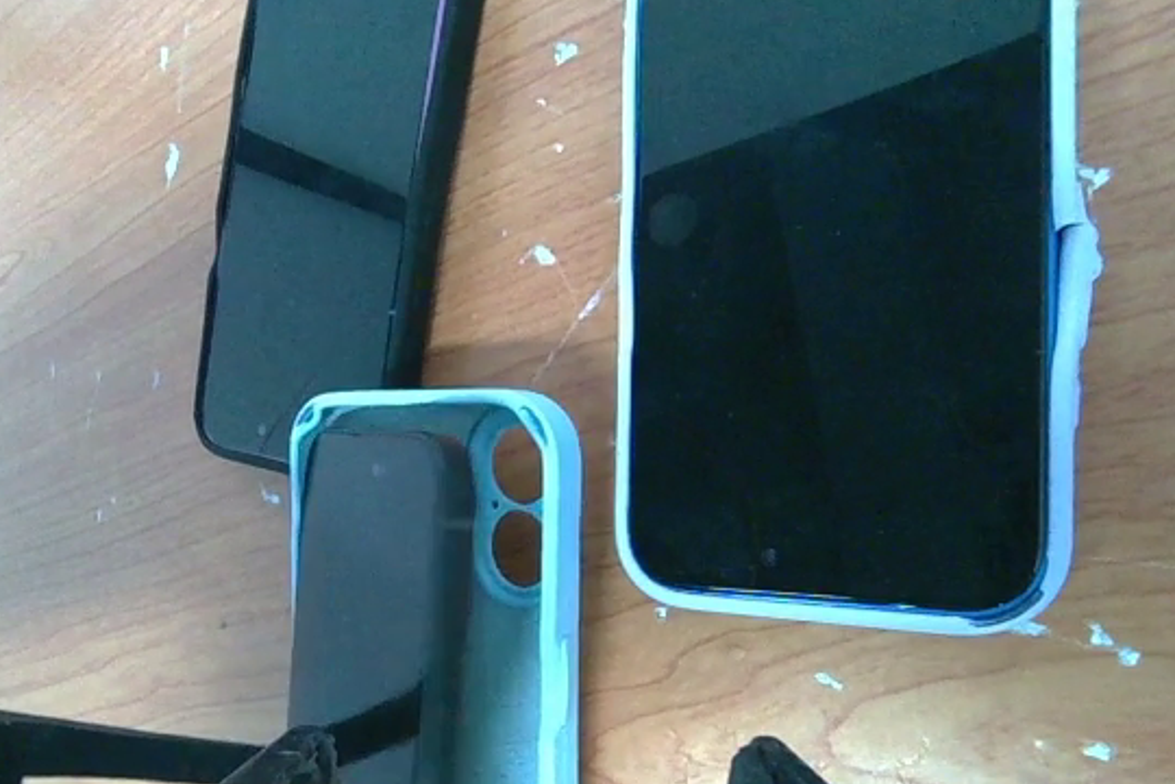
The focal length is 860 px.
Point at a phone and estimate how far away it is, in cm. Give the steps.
Location: (858, 247)
Opposite edges: (620, 289), (1088, 297)
Apparent size = √((1088 − 620)² + (297 − 289)²) = 468 px
True size ≈ 7.7 cm
Distance = focal length × true size ÷ apparent size = 860 × 7.7 ÷ 468 = 14.1 cm
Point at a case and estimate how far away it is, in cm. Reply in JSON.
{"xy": [1080, 262], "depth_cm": 12.6}
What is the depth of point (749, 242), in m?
0.153
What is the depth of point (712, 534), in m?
0.154
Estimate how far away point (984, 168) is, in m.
0.132
